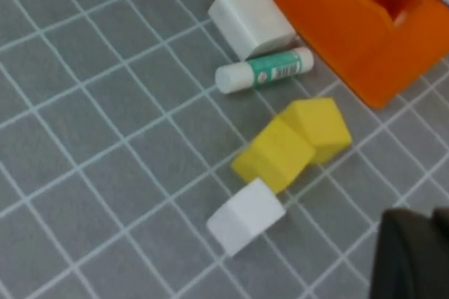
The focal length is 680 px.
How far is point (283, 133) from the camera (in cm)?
44.2
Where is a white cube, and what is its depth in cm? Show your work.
Pixel: (247, 216)
Opposite edges: (216, 239), (273, 194)
Span in pixels = √((273 - 216)² + (239 - 194)²) = 73 px
Physical span ≈ 4.5 cm
Distance from the camera = focal length · physical span / span in pixels = 680 · 4.5 / 73 = 41.9 cm
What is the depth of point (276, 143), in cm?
43.7
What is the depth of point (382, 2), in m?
0.496
